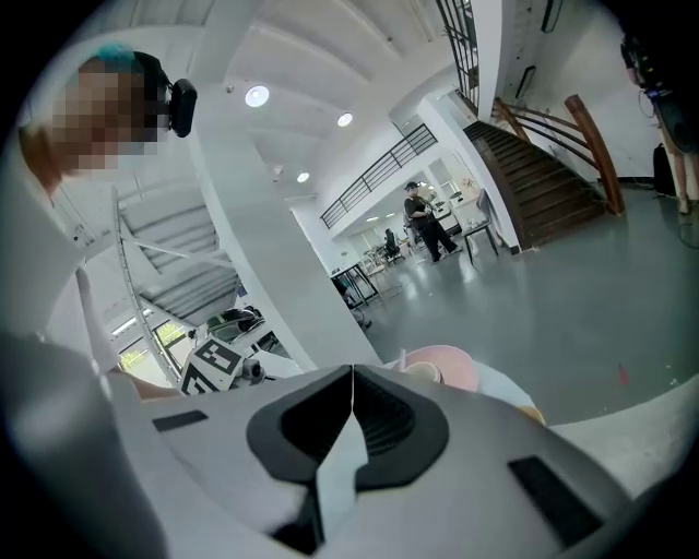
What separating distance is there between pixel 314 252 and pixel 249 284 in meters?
0.27

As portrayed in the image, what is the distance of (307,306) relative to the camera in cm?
55.8

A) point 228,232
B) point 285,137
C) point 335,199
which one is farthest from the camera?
point 335,199

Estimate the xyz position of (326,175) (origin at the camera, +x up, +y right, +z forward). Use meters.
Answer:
(4.040, -0.948, 5.645)

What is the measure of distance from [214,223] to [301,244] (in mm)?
406

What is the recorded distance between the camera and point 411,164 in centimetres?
434.1

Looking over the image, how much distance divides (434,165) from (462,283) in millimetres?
4439

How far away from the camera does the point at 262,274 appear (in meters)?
0.49

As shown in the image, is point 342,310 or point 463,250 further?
point 463,250

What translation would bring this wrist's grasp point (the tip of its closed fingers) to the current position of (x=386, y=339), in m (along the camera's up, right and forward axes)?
(-0.536, 0.363, 1.489)

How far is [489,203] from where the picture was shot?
151.8cm

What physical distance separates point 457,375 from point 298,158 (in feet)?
20.42

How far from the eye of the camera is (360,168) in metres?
5.05

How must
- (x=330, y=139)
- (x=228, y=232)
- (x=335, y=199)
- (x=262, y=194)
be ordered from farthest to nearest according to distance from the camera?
(x=335, y=199) → (x=330, y=139) → (x=262, y=194) → (x=228, y=232)

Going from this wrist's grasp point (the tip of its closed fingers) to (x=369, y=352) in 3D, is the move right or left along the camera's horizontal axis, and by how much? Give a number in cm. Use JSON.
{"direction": "right", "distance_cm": 8.9}

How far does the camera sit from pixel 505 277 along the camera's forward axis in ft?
4.08

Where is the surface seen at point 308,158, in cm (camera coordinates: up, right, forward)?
(410.6, -142.1, 472.2)

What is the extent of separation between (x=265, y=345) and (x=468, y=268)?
3.96 metres

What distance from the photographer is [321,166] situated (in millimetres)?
5384

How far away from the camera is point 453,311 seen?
135.4 cm

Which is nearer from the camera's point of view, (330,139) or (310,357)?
(310,357)

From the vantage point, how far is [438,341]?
116.3cm

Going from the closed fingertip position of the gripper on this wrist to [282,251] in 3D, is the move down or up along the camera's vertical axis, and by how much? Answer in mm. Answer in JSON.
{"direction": "up", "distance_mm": 155}

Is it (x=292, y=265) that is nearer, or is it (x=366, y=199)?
(x=292, y=265)

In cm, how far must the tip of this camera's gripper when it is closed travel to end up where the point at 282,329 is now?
50.1

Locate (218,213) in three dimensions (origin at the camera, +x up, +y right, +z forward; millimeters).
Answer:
(242, -473, 476)

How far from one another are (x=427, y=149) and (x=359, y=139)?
7.366 feet
